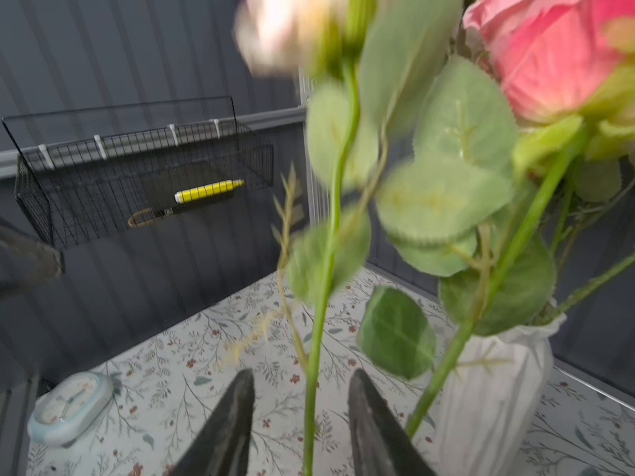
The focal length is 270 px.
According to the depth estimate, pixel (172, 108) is 50.9 cm from the camera.
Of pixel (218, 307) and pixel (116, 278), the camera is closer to pixel (116, 278).
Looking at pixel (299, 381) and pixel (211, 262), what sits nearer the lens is pixel (299, 381).
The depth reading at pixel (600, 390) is 43.4 cm.
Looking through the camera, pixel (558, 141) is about 10.0 cm away.
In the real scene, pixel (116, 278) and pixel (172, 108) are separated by 35.2 cm, point to point.
